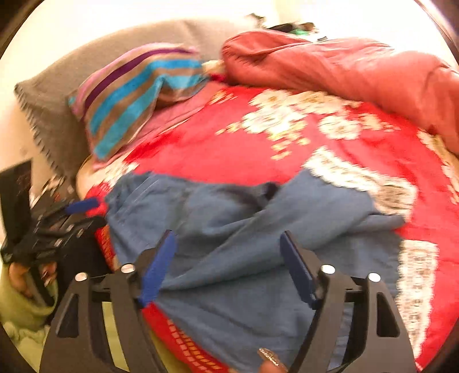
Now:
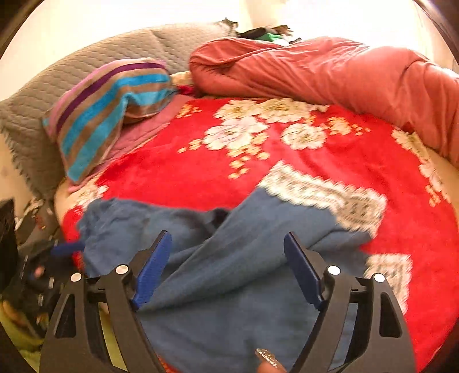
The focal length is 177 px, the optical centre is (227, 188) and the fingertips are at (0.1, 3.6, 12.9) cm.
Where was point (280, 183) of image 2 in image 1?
[323, 166]
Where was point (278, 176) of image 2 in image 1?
[321, 160]
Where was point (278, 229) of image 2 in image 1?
[326, 207]
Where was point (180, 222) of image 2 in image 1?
[225, 196]
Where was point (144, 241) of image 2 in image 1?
[186, 214]
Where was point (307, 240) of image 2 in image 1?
[349, 219]
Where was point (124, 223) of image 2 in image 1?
[161, 197]
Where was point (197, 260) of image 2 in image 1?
[248, 233]
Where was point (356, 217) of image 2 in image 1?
[391, 203]
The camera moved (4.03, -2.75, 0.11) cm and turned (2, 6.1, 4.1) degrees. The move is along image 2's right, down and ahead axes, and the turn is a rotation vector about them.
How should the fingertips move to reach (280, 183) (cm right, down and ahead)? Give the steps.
Match in image 1: (323, 166)
Lens distortion: too large to triangulate
Depth by eye ≈ 26.3 cm
Right of the camera ≈ 8.1 cm
Down from the camera ≈ -0.8 cm
From the fingertips = (right, down, depth) − fingertips = (8.1, -0.8, 26.3) − (0.1, 3.6, 12.9) = (8.0, -4.4, 13.4) cm
Between the fingers? no
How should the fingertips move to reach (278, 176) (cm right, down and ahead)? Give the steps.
Match in image 1: (321, 160)
Lens distortion: too large to triangulate
Depth by eye ≈ 27.2 cm
Right of the camera ≈ 8.1 cm
Down from the camera ≈ -2.0 cm
From the fingertips = (right, down, depth) − fingertips = (8.1, -2.0, 27.2) − (0.1, 3.6, 12.9) = (8.0, -5.6, 14.3) cm
Between the fingers? no
